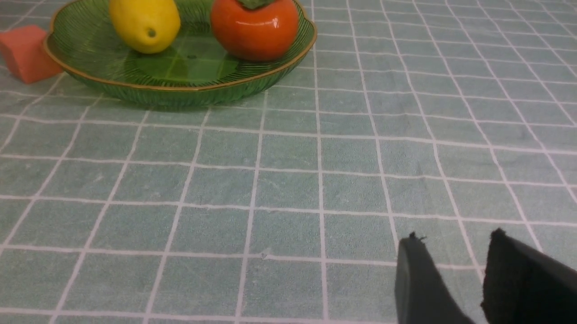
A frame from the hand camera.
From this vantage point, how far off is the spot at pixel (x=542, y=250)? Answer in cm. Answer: approx. 26.8 cm
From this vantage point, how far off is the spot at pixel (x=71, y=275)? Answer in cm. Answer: approx. 23.5 cm
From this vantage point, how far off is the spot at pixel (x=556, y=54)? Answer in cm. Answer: approx. 47.9 cm
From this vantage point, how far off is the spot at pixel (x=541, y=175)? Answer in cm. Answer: approx. 32.2 cm
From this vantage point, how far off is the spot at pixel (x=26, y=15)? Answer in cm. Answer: approx. 47.6 cm
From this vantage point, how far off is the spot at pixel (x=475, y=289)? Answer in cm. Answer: approx. 24.4 cm
